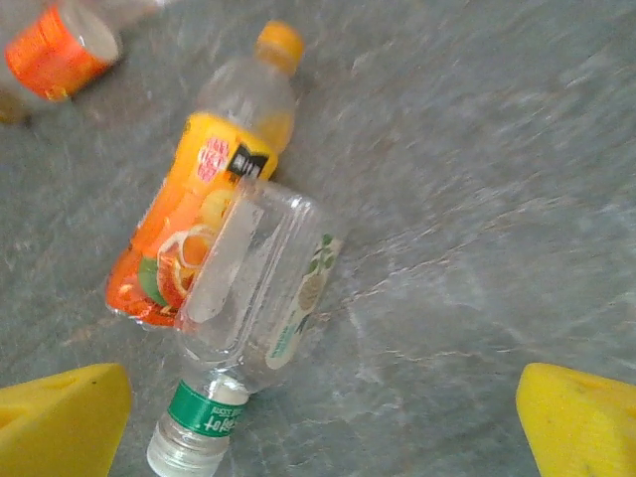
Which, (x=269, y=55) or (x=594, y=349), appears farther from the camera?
(x=269, y=55)

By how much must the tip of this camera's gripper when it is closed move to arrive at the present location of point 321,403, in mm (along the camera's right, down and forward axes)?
(-1, 61, 128)

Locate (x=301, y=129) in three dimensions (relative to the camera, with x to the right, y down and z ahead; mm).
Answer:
(-15, -76, 278)

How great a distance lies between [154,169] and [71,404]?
11.09 inches

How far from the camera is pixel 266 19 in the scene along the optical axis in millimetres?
322

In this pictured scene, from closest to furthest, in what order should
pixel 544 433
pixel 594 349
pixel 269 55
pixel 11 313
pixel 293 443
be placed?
1. pixel 544 433
2. pixel 594 349
3. pixel 293 443
4. pixel 269 55
5. pixel 11 313

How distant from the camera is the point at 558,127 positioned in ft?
0.701

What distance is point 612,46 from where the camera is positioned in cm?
21.5

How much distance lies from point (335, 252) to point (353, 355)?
6.0 cm

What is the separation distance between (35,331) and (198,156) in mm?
235

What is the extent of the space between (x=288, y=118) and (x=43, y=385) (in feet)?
0.688

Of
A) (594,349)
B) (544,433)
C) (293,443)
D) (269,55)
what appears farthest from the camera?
(269,55)

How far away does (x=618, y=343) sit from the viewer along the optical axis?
17.9cm

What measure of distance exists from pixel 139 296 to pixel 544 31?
28.2 centimetres

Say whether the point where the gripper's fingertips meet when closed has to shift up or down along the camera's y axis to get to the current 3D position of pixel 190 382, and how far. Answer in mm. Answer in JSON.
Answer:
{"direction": "down", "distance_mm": 42}

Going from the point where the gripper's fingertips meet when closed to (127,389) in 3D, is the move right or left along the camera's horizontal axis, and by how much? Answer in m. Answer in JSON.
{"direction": "left", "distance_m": 0.046}

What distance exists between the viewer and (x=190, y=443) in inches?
7.81

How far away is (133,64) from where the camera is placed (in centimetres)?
37.3

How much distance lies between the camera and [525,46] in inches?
9.19

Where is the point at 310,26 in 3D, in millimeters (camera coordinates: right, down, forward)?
(-9, -163, 301)

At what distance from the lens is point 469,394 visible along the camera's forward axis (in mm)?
196

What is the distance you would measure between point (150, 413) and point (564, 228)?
280 mm

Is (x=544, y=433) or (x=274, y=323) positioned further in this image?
(x=274, y=323)

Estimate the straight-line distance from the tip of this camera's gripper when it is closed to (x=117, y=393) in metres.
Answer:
0.047

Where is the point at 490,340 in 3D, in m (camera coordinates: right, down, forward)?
(0.087, 0.054, 0.199)

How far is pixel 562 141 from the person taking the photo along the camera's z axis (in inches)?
8.31

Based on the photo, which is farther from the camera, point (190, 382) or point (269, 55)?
point (269, 55)
